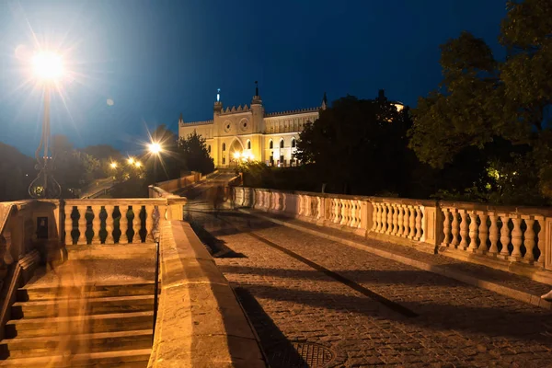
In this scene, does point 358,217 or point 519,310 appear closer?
point 519,310

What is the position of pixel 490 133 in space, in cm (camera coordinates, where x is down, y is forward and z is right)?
(-149, 1303, 636)

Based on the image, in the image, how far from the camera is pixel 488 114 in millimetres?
11828

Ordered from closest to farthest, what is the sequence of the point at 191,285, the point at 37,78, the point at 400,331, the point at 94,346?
the point at 191,285 < the point at 400,331 < the point at 94,346 < the point at 37,78

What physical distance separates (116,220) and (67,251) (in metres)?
14.4

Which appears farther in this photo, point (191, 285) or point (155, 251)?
point (155, 251)

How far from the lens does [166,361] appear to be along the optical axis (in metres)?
2.14

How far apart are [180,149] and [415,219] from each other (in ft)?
212

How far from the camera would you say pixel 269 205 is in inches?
920

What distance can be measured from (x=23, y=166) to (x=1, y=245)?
62.0 meters

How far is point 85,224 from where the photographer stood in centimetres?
917

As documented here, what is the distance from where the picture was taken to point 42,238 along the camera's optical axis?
912cm

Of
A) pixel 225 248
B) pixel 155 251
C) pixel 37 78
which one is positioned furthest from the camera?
pixel 37 78

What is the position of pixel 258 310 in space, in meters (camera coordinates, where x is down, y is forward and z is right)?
(1.62, 5.63, -0.23)

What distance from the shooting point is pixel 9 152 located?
61.0 m

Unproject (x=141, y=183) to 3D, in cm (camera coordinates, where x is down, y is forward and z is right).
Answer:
(-5, 5234, -1604)

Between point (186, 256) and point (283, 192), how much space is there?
1614 centimetres

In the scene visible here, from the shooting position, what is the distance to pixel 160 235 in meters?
6.66

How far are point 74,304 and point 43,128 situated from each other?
7.41m

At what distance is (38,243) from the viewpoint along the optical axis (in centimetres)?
907

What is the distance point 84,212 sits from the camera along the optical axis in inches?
358

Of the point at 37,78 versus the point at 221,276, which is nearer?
the point at 221,276

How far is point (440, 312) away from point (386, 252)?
4.17 meters
